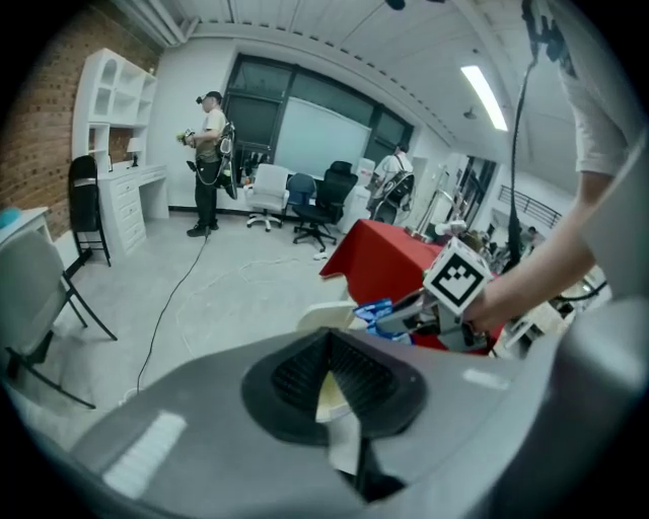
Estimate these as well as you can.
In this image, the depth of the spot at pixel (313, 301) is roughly 1.17 metres.
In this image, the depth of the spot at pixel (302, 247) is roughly 1.86 metres.
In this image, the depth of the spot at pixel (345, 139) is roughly 2.41 metres.
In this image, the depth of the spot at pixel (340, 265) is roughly 0.72 metres.
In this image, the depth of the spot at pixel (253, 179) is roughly 2.18 metres.
